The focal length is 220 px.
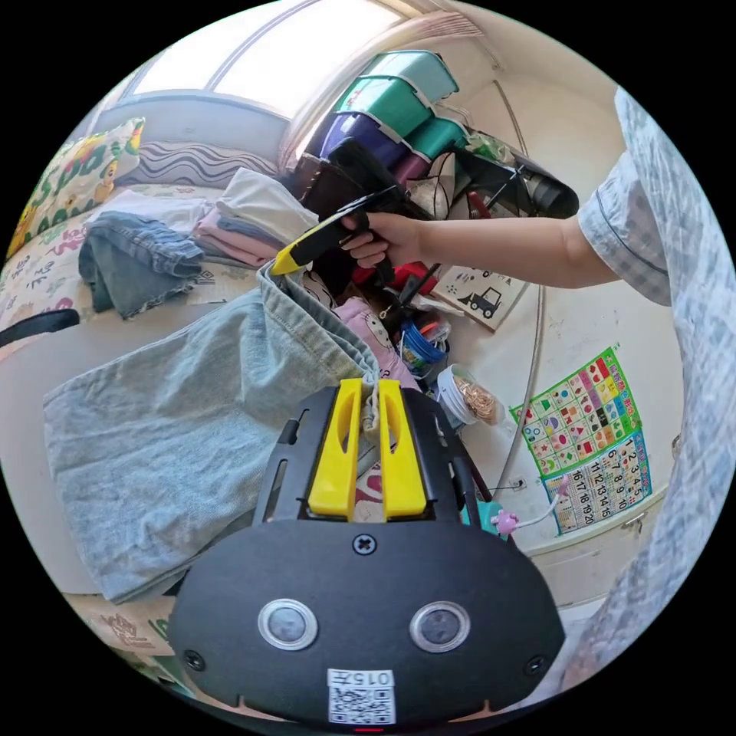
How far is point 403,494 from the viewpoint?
6.5 centimetres

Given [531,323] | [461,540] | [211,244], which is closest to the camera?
[461,540]

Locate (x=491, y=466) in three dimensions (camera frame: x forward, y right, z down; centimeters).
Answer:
(133.4, 86.7, 66.0)

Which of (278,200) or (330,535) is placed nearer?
(330,535)

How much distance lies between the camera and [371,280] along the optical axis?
140.3 cm

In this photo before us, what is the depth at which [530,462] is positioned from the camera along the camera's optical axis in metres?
1.143

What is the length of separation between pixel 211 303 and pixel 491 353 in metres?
1.481

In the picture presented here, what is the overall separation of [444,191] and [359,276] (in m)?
0.818

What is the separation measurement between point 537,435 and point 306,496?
155.8cm

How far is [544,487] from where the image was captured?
106.1 cm

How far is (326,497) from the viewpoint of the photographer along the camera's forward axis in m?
0.064

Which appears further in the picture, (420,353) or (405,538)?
(420,353)

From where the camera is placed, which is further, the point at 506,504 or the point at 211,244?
the point at 506,504

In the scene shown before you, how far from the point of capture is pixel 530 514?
111.0cm

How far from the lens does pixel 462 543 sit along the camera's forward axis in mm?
45

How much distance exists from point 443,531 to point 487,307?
4.815 feet

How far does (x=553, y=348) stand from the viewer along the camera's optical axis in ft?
3.387

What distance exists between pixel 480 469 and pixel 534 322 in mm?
1093

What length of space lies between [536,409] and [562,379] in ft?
0.842

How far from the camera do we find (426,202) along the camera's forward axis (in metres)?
1.059

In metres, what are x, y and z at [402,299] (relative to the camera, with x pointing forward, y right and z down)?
(1.253, 0.187, -0.459)

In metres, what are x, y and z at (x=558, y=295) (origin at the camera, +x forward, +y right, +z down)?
(0.962, 1.143, -0.487)

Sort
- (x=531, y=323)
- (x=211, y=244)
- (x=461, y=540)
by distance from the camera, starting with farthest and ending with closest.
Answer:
(x=531, y=323)
(x=211, y=244)
(x=461, y=540)
